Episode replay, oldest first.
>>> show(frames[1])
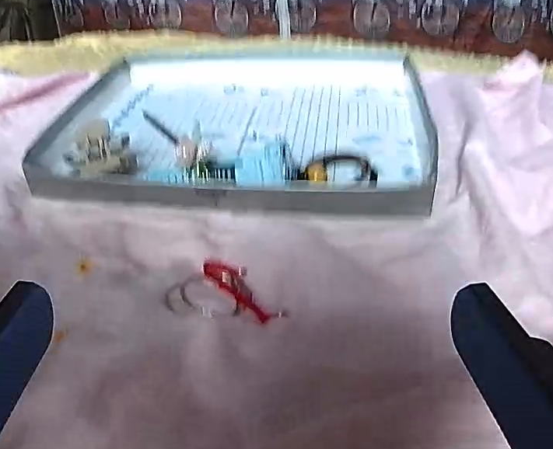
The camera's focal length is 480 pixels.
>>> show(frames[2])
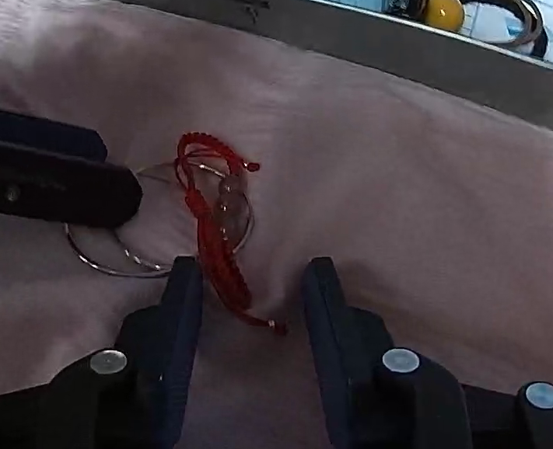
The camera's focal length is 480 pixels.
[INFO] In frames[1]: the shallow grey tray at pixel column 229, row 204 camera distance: 14.0 inches
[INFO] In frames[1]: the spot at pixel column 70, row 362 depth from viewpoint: 8.6 inches
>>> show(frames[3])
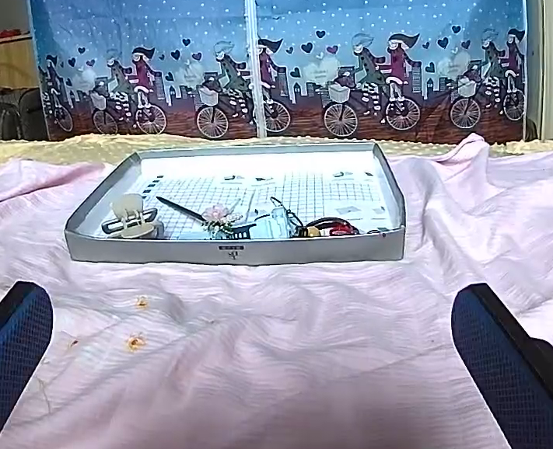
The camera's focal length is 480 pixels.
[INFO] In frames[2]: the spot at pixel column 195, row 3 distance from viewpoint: 7.4 inches
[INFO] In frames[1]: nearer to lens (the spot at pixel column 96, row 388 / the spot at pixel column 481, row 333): the spot at pixel column 481, row 333
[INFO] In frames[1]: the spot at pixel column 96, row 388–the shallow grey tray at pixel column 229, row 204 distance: 7.1 inches
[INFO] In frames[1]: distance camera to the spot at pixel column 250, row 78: 21.2 inches
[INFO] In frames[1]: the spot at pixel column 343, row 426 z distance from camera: 8.1 inches
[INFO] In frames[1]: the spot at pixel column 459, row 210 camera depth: 13.3 inches
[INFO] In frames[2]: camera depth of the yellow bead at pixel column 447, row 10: 6.1 inches
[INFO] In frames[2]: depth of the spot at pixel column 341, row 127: 6.2 inches
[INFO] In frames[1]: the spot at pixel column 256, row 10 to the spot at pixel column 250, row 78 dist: 27.9 inches
